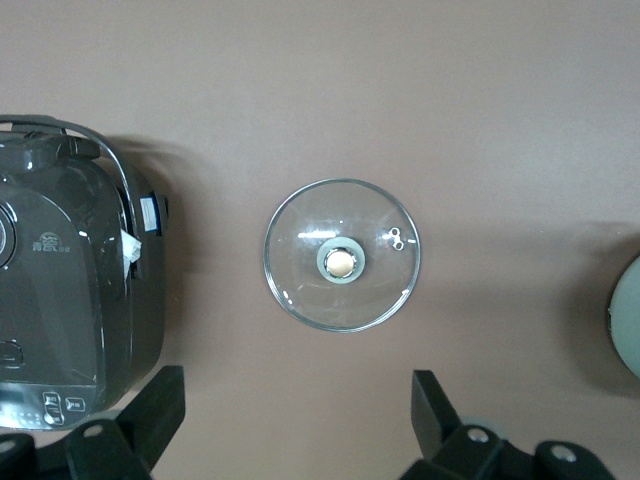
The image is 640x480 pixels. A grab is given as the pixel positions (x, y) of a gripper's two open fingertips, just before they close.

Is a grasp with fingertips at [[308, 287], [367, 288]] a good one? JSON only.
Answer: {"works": false, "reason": "misses"}

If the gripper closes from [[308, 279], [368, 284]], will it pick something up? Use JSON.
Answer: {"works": false, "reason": "slips"}

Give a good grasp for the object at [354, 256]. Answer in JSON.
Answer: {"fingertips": [[311, 255], [371, 262]]}

